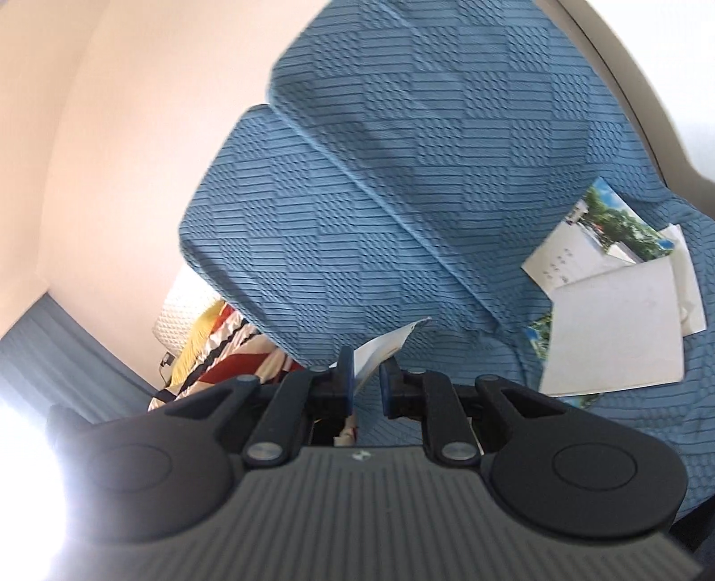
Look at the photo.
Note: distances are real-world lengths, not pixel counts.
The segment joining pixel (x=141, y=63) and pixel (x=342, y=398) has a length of 161 centimetres.
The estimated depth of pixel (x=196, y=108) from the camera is 108 centimetres.
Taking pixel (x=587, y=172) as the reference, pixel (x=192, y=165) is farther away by 87 centimetres.
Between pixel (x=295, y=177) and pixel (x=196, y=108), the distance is 102 centimetres.
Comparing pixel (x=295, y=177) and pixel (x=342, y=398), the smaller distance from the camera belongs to pixel (x=342, y=398).
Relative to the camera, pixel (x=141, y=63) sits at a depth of 95 centimetres.
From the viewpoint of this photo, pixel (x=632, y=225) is 33 centimetres away.
